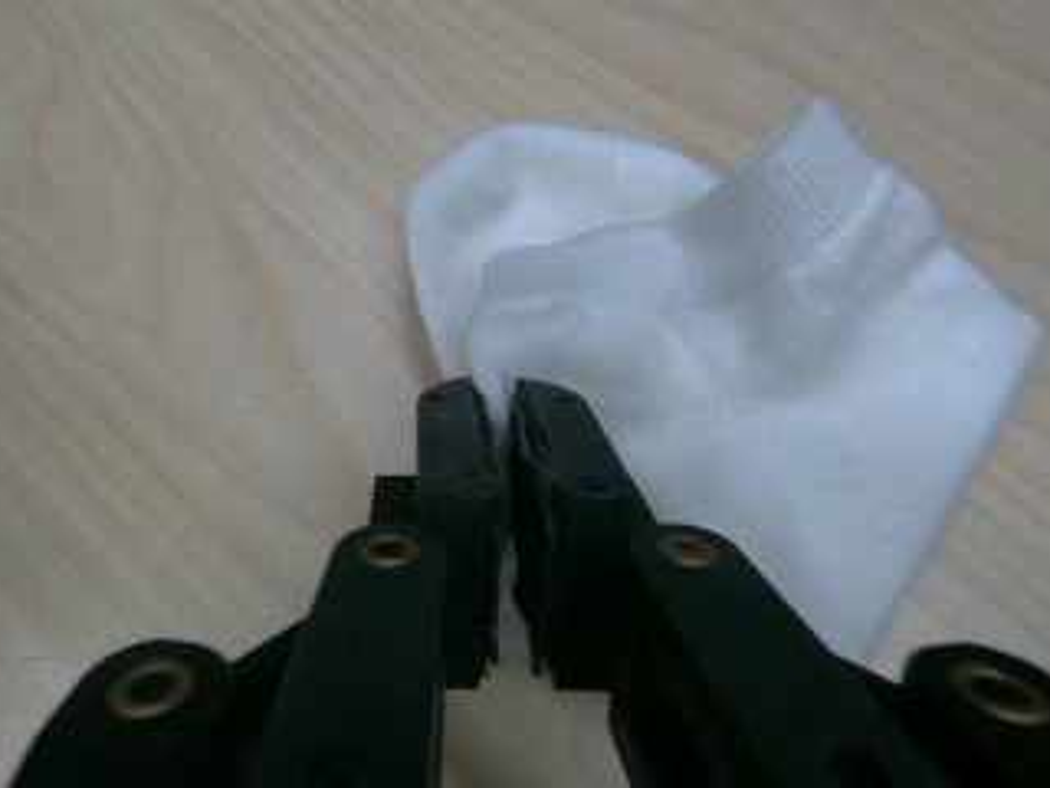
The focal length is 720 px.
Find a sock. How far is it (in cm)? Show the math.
Pixel: (789, 346)
Edge pixels: (478, 138), (973, 472)
Apparent size = √((973 − 478)² + (472 − 138)²) = 597 px
Physical size ≈ 8.4 cm
Distance from the camera = focal length × physical size ÷ apparent size = 720 × 8.4 ÷ 597 = 10.1 cm
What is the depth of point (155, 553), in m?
0.114
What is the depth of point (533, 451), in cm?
8.2
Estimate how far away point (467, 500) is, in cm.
7.2
